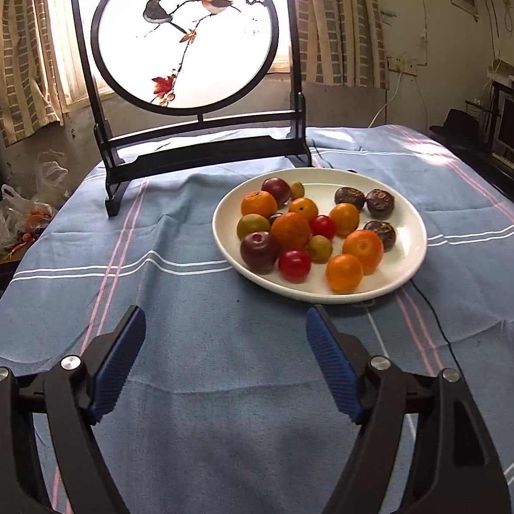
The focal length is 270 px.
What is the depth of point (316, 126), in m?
1.072
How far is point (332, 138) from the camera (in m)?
0.577
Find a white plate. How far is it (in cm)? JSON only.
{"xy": [403, 260], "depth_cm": 24.0}
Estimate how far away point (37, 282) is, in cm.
28.4
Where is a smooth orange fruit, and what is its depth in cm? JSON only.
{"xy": [290, 229], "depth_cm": 26.3}
